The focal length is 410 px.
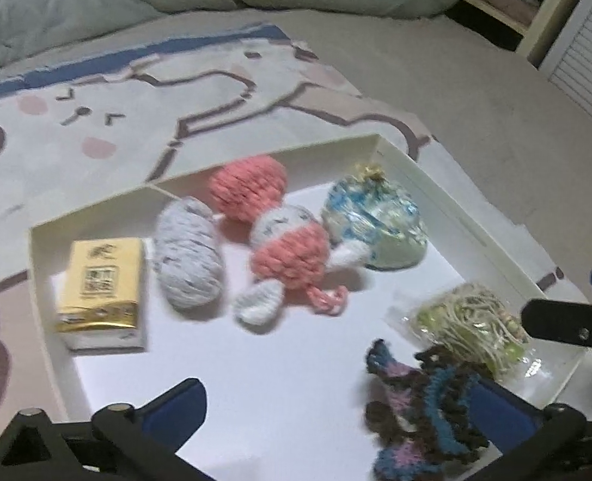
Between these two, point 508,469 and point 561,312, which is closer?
point 508,469

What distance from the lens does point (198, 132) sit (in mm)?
407

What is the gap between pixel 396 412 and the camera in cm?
21.0

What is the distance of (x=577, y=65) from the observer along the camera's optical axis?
2.670ft

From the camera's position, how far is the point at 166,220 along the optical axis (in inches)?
10.84

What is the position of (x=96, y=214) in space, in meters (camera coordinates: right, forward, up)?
(-0.142, 0.264, 0.022)

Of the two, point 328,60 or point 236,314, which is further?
point 328,60

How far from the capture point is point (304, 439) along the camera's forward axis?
0.732 feet

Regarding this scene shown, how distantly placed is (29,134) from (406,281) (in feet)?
1.34

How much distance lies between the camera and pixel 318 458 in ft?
0.71

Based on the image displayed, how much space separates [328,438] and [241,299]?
4.13 inches

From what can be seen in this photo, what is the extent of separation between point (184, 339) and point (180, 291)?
32mm

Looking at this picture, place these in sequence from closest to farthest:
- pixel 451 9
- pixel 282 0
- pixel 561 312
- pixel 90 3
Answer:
pixel 561 312 → pixel 90 3 → pixel 282 0 → pixel 451 9

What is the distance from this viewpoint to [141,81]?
452mm

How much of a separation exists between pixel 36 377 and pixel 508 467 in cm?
26.4

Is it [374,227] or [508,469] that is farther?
[374,227]

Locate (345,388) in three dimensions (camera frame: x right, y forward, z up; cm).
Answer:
(3.1, 25.1, -9.6)

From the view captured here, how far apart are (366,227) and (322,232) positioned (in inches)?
2.01

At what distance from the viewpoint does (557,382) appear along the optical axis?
0.24 meters

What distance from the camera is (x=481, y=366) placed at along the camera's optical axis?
21.5 centimetres

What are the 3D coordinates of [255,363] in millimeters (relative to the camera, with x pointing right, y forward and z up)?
(-27, 253, -78)

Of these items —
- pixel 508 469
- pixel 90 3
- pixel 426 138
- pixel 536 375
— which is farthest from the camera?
pixel 90 3

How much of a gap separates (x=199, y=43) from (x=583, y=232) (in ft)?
2.04
